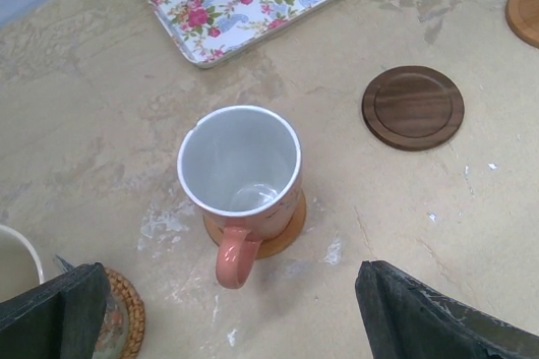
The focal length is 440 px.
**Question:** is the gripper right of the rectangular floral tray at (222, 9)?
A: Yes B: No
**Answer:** A

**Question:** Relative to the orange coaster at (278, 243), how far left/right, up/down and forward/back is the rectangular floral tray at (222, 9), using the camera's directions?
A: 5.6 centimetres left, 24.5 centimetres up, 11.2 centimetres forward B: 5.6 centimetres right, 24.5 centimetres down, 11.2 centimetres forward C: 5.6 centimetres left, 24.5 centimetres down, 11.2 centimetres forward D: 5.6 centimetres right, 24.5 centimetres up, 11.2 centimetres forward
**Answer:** A

